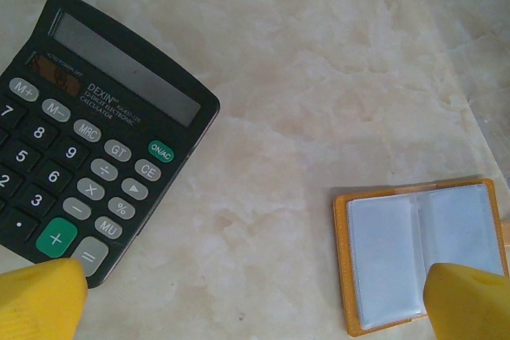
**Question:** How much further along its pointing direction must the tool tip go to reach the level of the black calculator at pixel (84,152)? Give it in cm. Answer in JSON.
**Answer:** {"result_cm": 11.4}

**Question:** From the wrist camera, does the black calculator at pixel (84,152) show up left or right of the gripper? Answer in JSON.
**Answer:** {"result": "left"}

